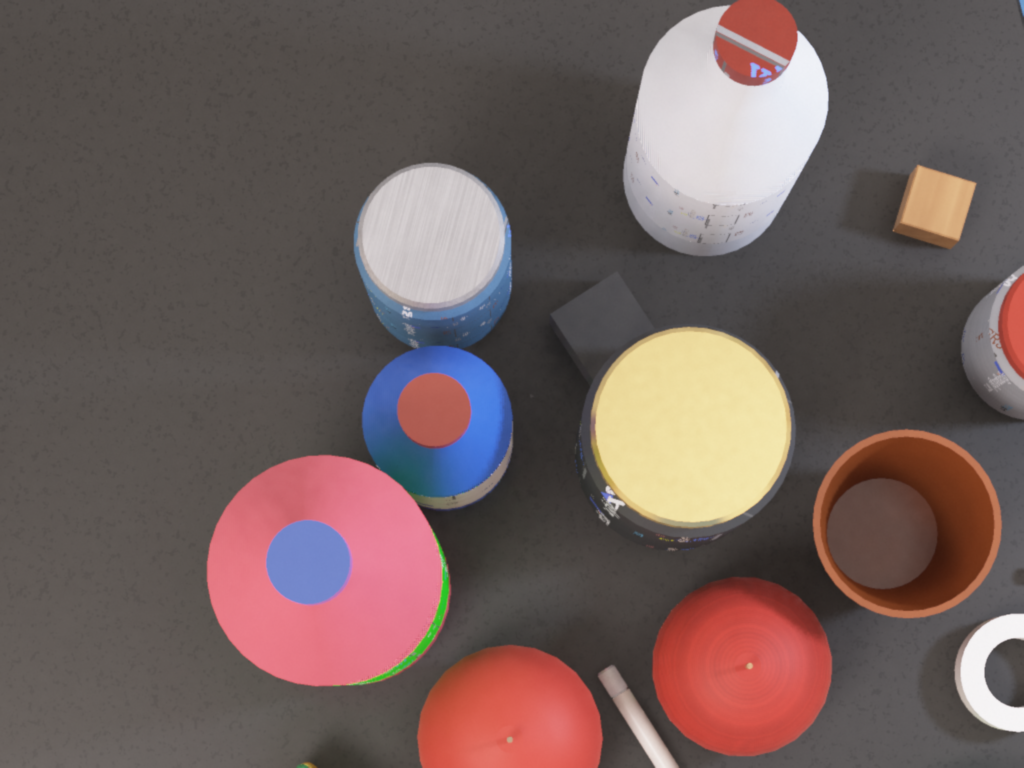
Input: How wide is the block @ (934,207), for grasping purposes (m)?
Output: 0.03 meters.
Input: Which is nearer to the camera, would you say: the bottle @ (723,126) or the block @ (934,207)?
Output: The bottle.
